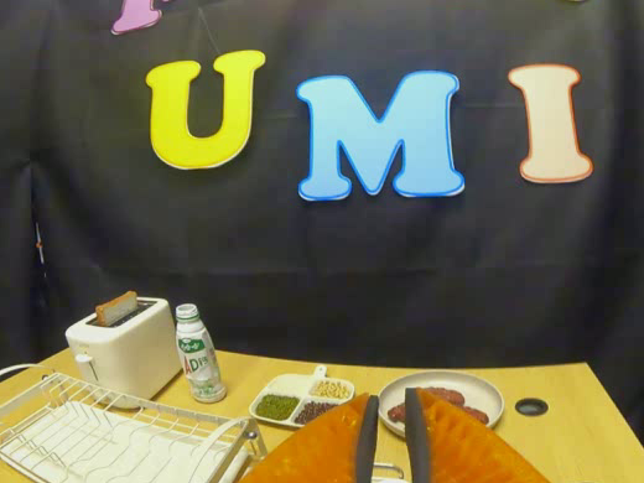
Prompt: Quick one: how much further out is the surface at (534,178) than the surface at (193,469)? Roughly is fine. Reply in plain English.
Response: About 0.28 m.

Prompt: Quick one: how much further out is the surface at (619,57) than the wooden table at pixel (585,442)? Roughly is fine. Reply in plain English.
Response: About 0.20 m.

Prompt: Quick one: how much further out is the surface at (420,343) than the surface at (211,419)? Roughly is fine. Reply in plain English.
Response: About 0.35 m.

Prompt: Give me the range from the camera to the surface at (524,14). Roughly is fine. Reply in plain English.
Response: Roughly 0.64 m.

Prompt: Give me the range from the camera to the surface at (311,77). Roughly is fine. Reply in plain English.
Response: Roughly 0.77 m.

